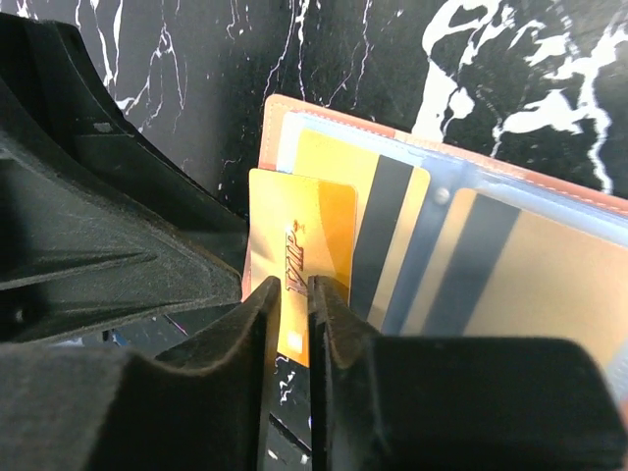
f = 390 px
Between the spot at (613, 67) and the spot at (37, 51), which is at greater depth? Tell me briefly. That's the spot at (37, 51).
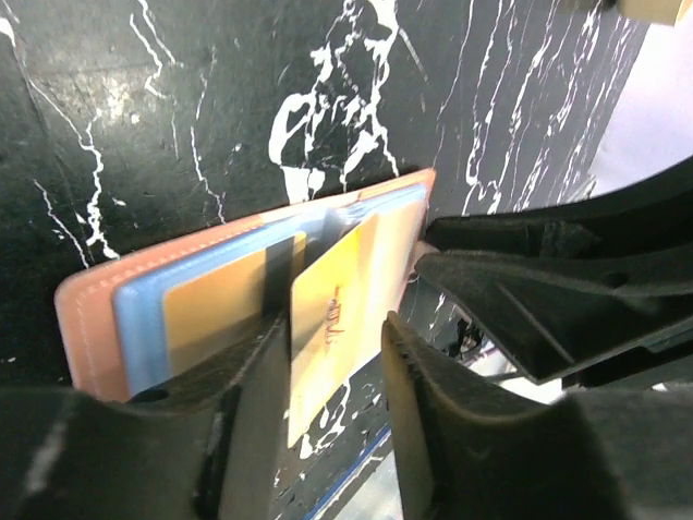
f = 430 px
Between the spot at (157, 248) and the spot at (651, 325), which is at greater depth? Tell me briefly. That's the spot at (651, 325).
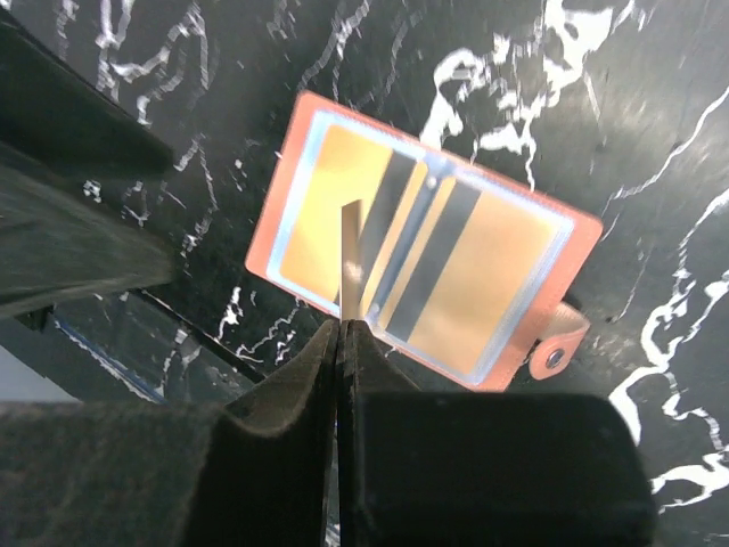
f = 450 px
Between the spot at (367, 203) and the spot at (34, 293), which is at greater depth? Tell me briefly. That's the spot at (367, 203).
